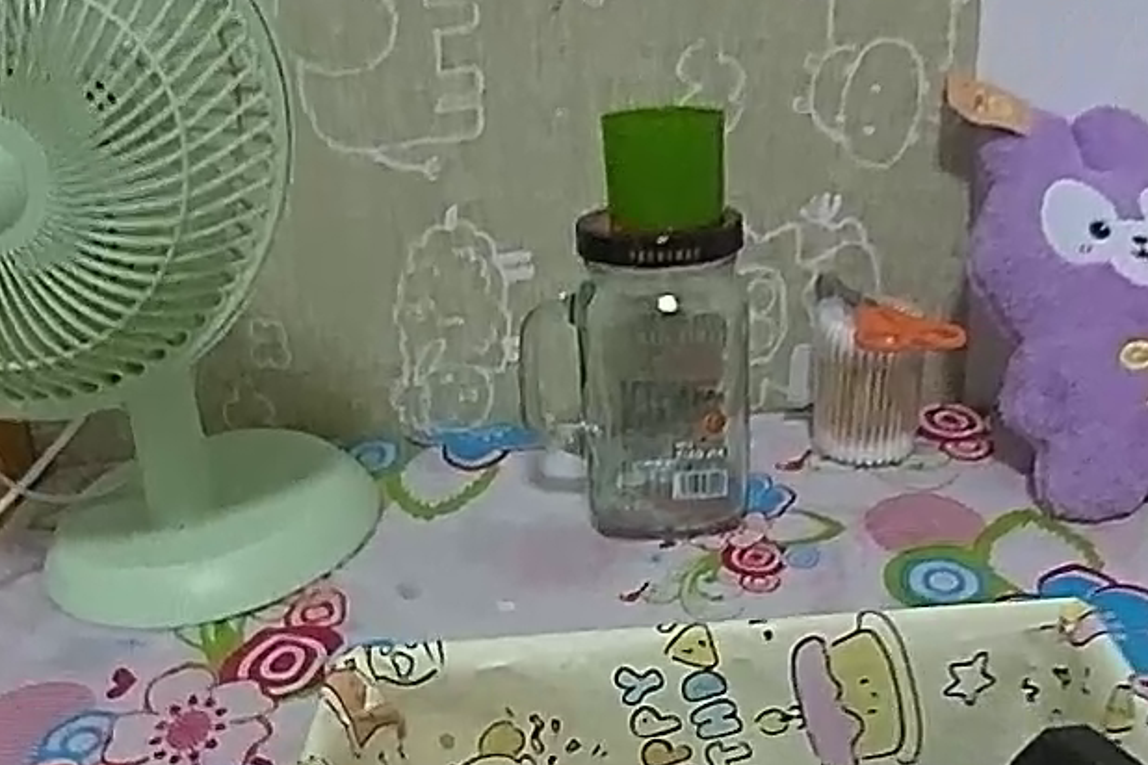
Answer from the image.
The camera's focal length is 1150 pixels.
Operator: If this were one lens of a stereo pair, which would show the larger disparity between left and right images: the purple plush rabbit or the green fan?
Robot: The green fan.
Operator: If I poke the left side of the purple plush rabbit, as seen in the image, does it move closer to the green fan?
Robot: No.
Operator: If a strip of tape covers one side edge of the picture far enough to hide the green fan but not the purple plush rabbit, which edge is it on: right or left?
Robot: Left.
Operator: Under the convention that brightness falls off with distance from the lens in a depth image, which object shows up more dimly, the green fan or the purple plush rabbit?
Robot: The purple plush rabbit.
